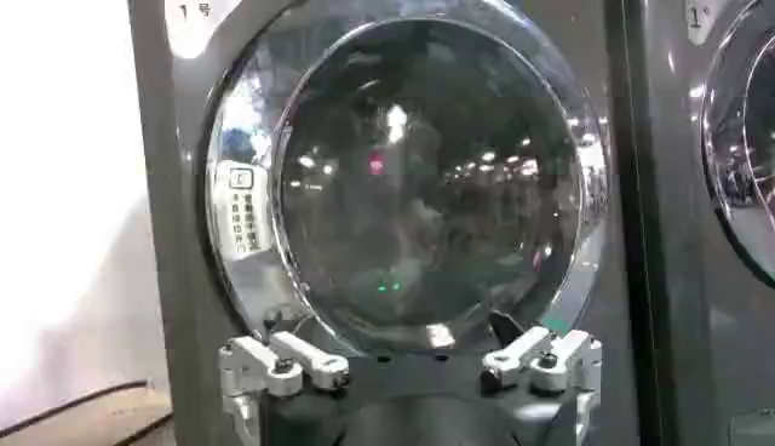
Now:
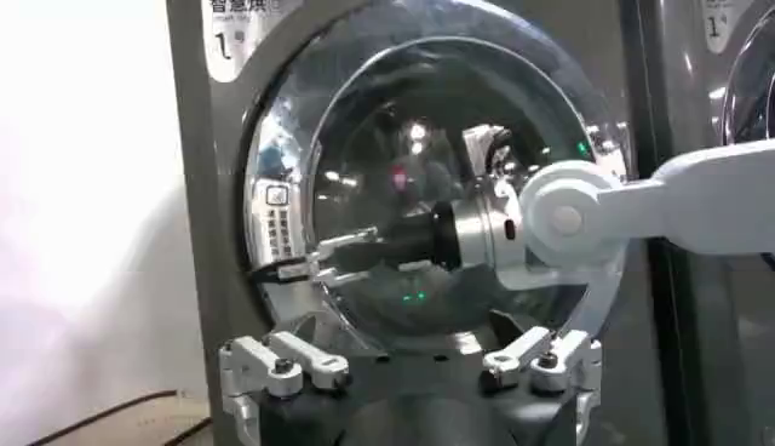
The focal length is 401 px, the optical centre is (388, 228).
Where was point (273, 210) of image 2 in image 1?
[236, 193]
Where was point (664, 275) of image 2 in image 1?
[640, 267]
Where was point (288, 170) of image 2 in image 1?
[255, 151]
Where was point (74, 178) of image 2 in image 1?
[36, 160]
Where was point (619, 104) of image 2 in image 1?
[600, 94]
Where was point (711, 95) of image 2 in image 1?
[691, 87]
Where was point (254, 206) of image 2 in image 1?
[217, 190]
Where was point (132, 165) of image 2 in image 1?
[100, 147]
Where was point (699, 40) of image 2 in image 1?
[680, 31]
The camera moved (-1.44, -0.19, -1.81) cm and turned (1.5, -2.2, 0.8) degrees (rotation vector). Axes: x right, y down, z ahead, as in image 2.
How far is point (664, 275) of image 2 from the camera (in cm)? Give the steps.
In image 1: (640, 267)
Lens distortion: small
Without the rotation = (640, 267) rotated by (-1.5, 2.2, -0.8) degrees = (663, 275)
Shift in x = 663 - 664 = -1 px, too small to triangulate
Depth: about 69.2 cm
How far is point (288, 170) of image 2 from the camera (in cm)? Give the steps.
In image 1: (255, 151)
Lens distortion: small
Without the rotation = (255, 151) rotated by (-1.5, 2.2, -0.8) degrees = (271, 164)
Shift in x = 271 - 288 = -17 px
Pixels from centre = 271 - 388 = -117 px
Depth = (focal length * move right - pixels from centre * move ahead) / shift = (401 * (-1.44) - (-117) * (-1.81)) / (-17) = (-577.44 - 211.77) / (-17) = -789.21 / (-17) = 46.4 cm
